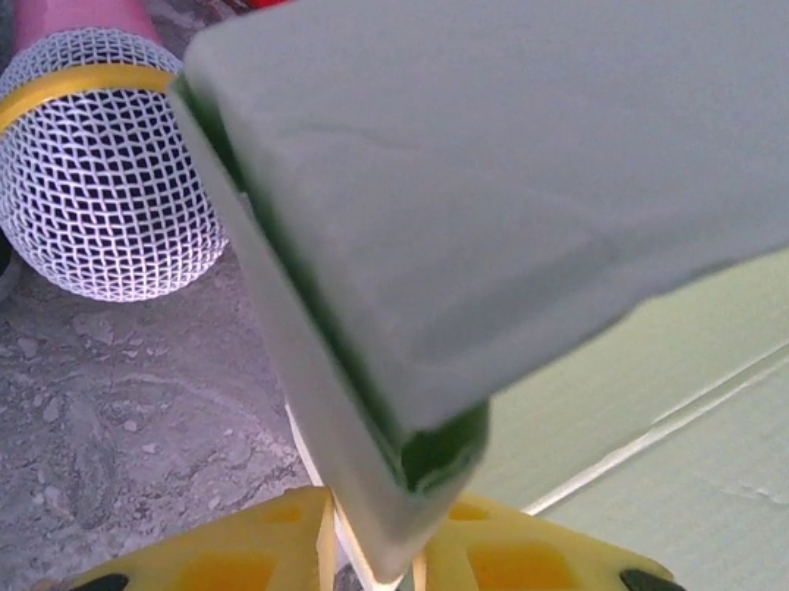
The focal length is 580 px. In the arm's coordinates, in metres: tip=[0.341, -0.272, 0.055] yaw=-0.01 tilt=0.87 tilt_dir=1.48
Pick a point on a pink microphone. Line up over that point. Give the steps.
Pink microphone: at (91, 167)
Spot straight below the gripper: (354, 526)
Error right in the picture ≈ -0.051 m
Error up in the picture ≈ 0.056 m
Picture right, in the arm's axes = (cos(yaw), sin(yaw)) = (cos(-0.01), sin(-0.01)) = (1.000, -0.010)
Picture up, in the arm's axes = (-sin(yaw), cos(yaw)) = (0.010, 1.000)
Move = error right × picture right + error up × picture up = -0.051 × (1.000, -0.010) + 0.056 × (0.010, 1.000) = (-0.050, 0.057) m
New position = tip + move = (0.341, -0.272) + (-0.050, 0.057) = (0.291, -0.215) m
Length of the move = √((-0.050)² + 0.057²) = 0.076 m
Lined up before the move (within 0.02 m)? 0.076 ≥ 0.02, so no
